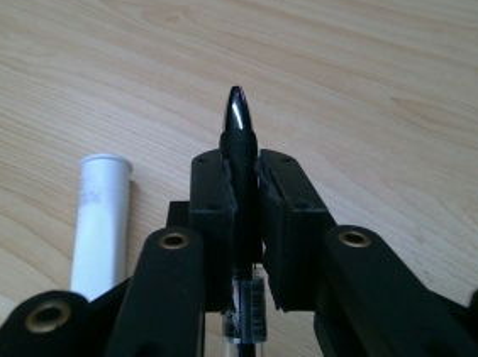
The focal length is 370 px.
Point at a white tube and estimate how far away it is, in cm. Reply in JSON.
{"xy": [99, 252], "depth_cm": 15.9}
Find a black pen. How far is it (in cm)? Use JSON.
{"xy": [243, 315], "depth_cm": 9.3}
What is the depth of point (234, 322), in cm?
9.3
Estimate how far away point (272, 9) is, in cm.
26.4
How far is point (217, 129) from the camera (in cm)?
21.4
